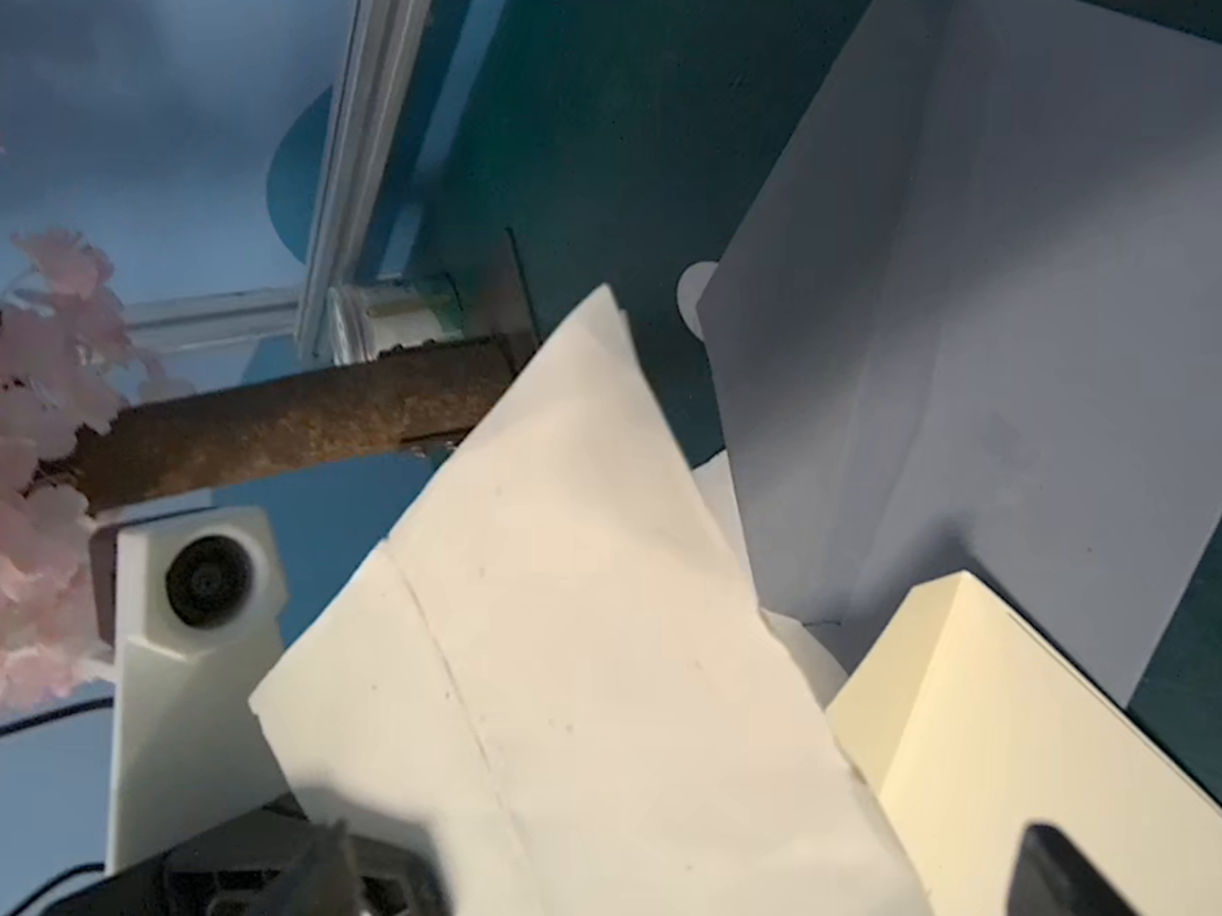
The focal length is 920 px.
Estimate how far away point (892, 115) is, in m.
0.256
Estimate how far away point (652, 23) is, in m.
0.378
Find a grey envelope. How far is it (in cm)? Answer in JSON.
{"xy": [1048, 234], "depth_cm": 22.7}
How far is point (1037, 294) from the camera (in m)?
0.233
